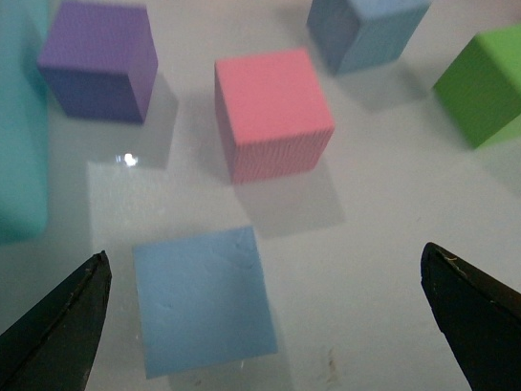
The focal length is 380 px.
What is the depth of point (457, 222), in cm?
25.8
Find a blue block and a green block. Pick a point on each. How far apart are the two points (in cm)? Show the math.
Blue block: pixel (204, 305), depth ≈ 17.3 cm
Green block: pixel (480, 89), depth ≈ 26.4 cm
Gap in the image plane ≈ 22.3 cm
Depth gap = 26.4 - 17.3 = 9.1 cm
Distance = √(gap in the image plane² + depth gap²) = √(22.3² + 9.1²) = 24.1 cm
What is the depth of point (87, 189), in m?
0.27
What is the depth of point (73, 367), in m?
0.08
